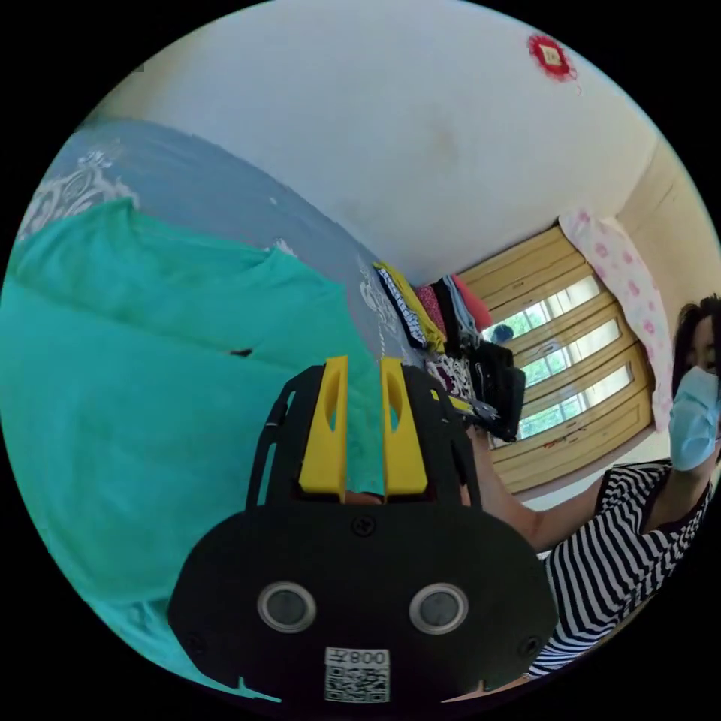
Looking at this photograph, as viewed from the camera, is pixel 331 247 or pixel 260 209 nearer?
pixel 260 209

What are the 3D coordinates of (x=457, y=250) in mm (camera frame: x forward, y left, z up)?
(1409, -734, 898)

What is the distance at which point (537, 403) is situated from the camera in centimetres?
154.6

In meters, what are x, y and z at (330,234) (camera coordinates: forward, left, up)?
(0.688, 0.122, 0.484)

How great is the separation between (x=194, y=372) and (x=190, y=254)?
0.585ft

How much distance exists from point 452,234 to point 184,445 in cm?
161.0

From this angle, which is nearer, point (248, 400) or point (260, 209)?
point (248, 400)

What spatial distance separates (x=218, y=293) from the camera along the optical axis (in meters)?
0.23

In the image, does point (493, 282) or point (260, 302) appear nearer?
point (260, 302)

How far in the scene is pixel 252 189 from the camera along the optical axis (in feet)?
1.25

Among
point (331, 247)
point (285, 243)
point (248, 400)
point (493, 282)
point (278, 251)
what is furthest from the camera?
point (493, 282)

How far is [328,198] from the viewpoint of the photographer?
67.7cm

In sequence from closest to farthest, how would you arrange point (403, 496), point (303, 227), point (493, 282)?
point (403, 496) < point (303, 227) < point (493, 282)

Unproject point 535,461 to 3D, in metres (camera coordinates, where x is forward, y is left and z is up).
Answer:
(1.513, -1.667, -0.933)

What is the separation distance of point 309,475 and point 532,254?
2.31 meters

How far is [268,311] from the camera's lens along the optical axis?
30.0 cm

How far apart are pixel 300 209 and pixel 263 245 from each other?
0.33 m

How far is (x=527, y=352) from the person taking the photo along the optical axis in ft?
5.11

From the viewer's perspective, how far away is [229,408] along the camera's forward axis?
19.1cm

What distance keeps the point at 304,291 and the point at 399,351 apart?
451mm

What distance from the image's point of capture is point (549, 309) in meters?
1.40

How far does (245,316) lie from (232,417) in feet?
0.47

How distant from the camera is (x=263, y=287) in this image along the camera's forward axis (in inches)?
12.11
